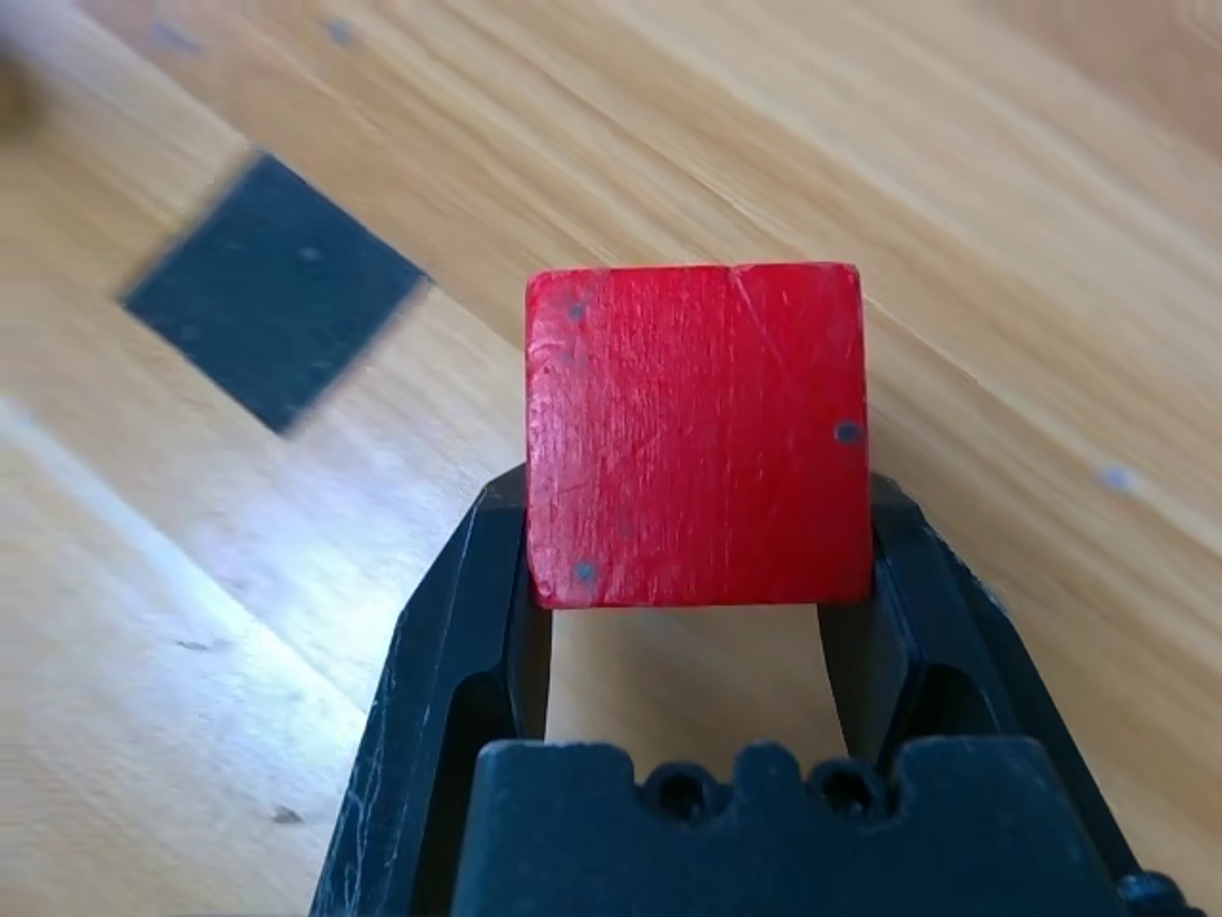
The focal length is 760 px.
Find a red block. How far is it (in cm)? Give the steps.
Pixel: (697, 463)
Endpoints: (527, 440), (865, 431)
Apparent size = √((865 − 527)² + (440 − 431)²) = 338 px
Actual size ≈ 4.1 cm
Depth = focal length × actual size ÷ apparent size = 760 × 4.1 ÷ 338 = 9.2 cm
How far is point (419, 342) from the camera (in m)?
0.17
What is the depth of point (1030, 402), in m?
0.17
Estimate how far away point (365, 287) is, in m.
0.17
